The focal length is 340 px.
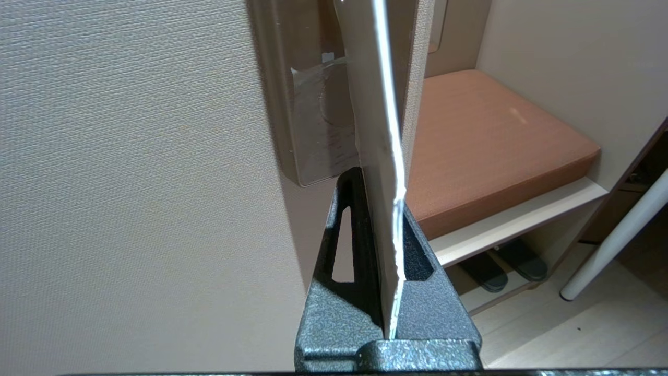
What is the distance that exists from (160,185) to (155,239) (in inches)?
1.64

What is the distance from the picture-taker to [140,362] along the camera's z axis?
27.6cm

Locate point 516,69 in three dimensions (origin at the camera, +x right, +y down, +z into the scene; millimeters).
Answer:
(477, -322, 887)

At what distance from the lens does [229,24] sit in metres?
0.151

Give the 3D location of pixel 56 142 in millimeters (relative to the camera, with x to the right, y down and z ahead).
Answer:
(-123, -22, 149)

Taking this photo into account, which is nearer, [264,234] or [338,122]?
[338,122]

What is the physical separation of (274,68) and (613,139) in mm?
844

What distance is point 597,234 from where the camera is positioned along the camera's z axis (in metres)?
1.110

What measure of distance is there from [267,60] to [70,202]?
122 millimetres

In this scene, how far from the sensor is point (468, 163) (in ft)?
2.304

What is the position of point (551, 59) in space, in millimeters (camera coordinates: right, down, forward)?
(508, -311, 791)

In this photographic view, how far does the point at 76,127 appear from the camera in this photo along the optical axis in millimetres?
149

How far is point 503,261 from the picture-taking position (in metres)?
1.031

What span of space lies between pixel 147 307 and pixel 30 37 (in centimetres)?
18.3

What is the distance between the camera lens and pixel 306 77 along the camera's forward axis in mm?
162

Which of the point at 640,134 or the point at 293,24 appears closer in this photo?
the point at 293,24

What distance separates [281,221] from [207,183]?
6.6 centimetres

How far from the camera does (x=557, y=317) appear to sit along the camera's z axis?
0.988 metres

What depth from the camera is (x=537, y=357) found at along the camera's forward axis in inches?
36.11

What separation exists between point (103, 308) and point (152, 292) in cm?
3.0

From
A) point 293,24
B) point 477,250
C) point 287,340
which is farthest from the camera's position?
point 477,250

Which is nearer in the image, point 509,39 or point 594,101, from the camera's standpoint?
point 594,101

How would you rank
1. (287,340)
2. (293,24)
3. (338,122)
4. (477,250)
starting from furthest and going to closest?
(477,250) > (287,340) > (338,122) > (293,24)
